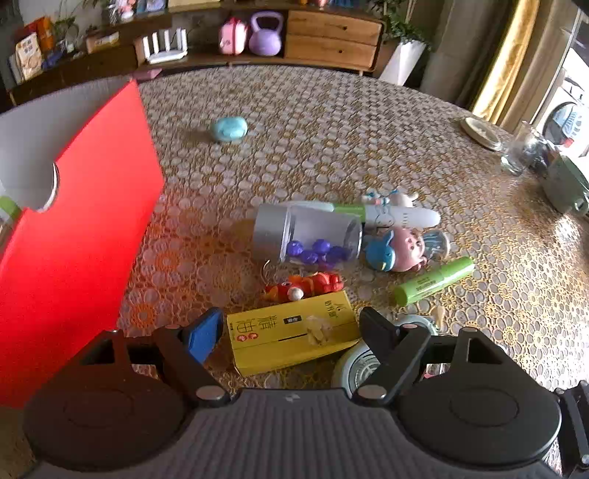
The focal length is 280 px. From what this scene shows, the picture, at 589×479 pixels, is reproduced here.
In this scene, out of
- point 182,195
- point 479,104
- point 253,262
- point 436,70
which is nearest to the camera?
point 253,262

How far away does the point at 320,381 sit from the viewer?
15.4 cm

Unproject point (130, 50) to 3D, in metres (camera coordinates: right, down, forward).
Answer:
(-0.893, -1.081, 1.045)

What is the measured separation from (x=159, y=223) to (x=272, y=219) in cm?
10.6

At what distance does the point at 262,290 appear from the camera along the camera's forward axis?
186mm

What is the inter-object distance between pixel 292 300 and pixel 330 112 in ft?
0.894

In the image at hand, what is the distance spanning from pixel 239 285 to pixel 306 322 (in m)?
0.063

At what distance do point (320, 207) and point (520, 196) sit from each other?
32.3cm

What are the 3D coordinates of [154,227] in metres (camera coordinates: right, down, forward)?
(-0.112, -0.015, 0.206)

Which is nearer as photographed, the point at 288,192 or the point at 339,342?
the point at 339,342

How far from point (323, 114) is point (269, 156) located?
0.375 feet

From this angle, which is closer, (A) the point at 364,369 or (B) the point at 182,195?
(A) the point at 364,369

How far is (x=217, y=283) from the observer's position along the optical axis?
0.186 meters

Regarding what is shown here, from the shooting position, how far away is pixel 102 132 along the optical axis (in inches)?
4.90

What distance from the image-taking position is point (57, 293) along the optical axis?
0.099 m

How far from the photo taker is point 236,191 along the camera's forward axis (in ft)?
0.768

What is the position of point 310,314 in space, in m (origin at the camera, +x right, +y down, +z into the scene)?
(0.010, 0.037, 0.146)

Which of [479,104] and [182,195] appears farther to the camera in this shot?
[479,104]

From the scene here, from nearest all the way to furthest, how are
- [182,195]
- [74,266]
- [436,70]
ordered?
1. [74,266]
2. [182,195]
3. [436,70]

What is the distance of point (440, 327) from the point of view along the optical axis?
168 mm

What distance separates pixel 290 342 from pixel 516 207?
342 millimetres

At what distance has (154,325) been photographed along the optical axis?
0.163 m

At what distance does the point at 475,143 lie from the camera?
1.130 feet
